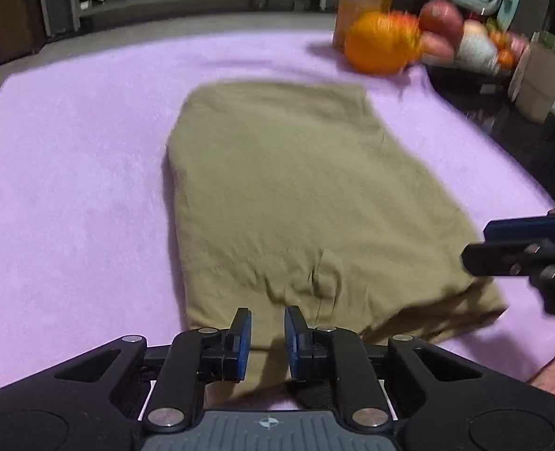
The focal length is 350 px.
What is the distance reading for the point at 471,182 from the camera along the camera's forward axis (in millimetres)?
318

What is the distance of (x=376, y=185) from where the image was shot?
24.5 cm

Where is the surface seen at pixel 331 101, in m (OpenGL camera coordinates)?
(0.053, 0.120, -0.321)

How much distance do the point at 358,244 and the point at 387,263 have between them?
0.068 ft

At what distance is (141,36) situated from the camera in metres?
1.694

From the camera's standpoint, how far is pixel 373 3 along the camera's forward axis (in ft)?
1.489

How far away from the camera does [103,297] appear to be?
20.4 cm

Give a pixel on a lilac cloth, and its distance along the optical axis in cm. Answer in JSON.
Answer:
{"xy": [57, 182], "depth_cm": 27.5}

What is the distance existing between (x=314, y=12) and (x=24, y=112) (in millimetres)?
2335

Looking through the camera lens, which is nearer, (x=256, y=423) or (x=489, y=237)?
(x=256, y=423)

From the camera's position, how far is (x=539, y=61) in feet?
1.383

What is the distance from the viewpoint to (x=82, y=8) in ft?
5.380

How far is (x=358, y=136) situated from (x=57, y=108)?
0.370m

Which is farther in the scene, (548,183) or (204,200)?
(548,183)

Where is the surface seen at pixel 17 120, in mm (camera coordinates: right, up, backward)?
(-342, 141, -352)

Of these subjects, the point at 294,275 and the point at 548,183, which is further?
the point at 548,183

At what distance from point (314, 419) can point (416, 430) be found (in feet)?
0.066

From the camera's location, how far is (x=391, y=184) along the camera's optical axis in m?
0.252
